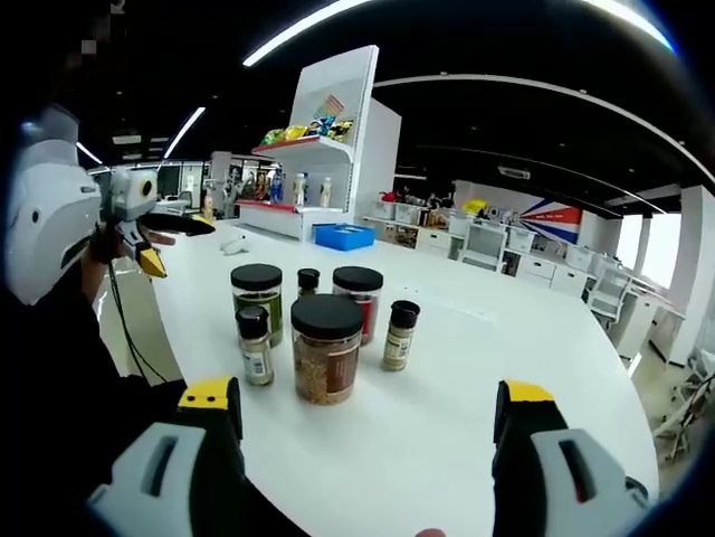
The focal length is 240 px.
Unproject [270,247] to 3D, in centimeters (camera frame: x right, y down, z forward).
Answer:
(-42.7, -9.4, 96.5)

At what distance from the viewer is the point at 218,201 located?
493.4 cm

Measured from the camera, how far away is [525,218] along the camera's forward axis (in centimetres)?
644.2

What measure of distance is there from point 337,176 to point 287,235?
0.467 m

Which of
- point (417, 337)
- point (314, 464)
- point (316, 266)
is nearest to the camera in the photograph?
point (314, 464)

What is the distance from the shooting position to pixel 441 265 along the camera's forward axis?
1.027 m

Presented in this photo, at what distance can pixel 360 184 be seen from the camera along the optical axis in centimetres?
311.8

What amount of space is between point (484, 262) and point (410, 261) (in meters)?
1.553

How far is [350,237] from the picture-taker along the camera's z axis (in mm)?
1065

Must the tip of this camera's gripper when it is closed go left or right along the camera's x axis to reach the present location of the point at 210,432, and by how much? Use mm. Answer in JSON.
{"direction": "left", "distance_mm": 63}

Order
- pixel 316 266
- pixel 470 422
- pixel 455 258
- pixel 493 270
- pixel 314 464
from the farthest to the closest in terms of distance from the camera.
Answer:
pixel 455 258 → pixel 493 270 → pixel 316 266 → pixel 470 422 → pixel 314 464

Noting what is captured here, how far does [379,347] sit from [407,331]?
0.338 feet

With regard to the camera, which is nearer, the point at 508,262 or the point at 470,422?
the point at 470,422

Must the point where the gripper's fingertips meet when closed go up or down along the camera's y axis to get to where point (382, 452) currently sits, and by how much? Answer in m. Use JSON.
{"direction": "down", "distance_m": 0.145}

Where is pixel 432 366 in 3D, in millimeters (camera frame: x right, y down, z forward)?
(107, 163, 363)

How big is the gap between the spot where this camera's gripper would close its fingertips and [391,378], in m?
0.230

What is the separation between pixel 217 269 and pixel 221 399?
725 mm

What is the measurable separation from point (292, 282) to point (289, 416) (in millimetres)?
443

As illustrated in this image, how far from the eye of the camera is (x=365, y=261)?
94.7 centimetres

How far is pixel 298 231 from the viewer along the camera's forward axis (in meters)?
1.133

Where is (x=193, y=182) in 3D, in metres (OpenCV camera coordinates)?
(-4.771, -2.353, 4.803)

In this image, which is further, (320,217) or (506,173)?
(506,173)

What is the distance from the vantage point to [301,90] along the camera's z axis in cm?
139.8

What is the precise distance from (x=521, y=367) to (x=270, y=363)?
434mm

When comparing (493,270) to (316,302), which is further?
(493,270)

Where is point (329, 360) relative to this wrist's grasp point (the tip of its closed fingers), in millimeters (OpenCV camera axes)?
(-55, 44, 113)

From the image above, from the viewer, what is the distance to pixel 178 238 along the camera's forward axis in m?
0.947
